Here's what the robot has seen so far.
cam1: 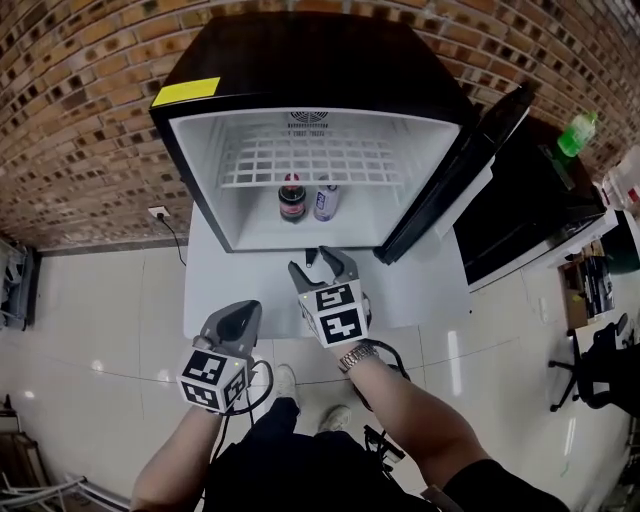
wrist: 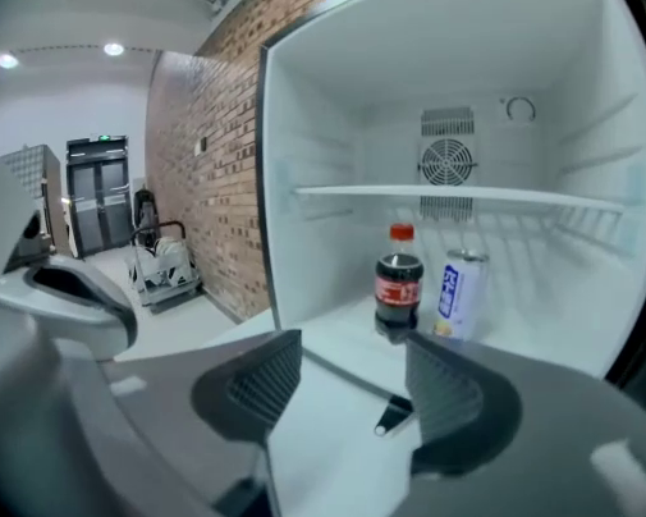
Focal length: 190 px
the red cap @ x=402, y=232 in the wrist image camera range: 20.5cm
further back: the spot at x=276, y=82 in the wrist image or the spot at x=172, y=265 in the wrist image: the spot at x=172, y=265 in the wrist image
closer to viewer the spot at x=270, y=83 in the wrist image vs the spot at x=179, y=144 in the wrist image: the spot at x=270, y=83 in the wrist image
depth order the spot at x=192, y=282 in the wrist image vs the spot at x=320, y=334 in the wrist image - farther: the spot at x=192, y=282 in the wrist image
